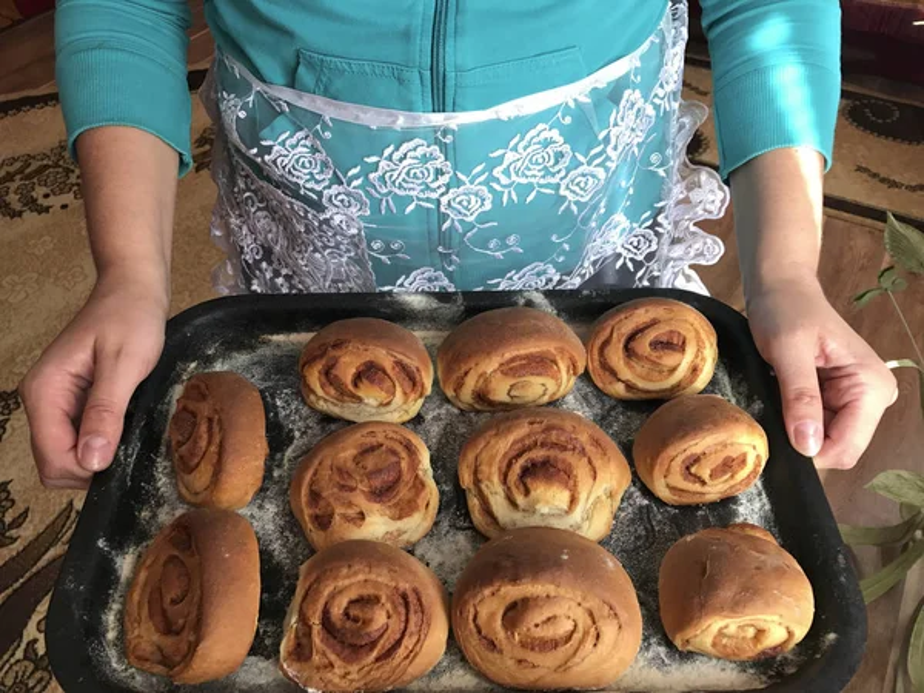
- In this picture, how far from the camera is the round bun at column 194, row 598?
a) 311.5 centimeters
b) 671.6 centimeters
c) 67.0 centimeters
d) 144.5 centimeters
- c) 67.0 centimeters
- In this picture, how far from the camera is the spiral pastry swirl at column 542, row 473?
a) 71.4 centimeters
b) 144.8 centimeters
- a) 71.4 centimeters
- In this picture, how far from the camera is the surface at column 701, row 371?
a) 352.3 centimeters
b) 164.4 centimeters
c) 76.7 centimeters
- c) 76.7 centimeters
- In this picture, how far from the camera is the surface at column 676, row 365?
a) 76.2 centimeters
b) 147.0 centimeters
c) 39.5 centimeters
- a) 76.2 centimeters
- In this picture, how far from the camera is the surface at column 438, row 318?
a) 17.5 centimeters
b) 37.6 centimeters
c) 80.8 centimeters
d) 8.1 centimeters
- c) 80.8 centimeters
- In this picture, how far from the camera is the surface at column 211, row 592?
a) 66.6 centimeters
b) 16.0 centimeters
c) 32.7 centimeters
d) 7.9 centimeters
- a) 66.6 centimeters
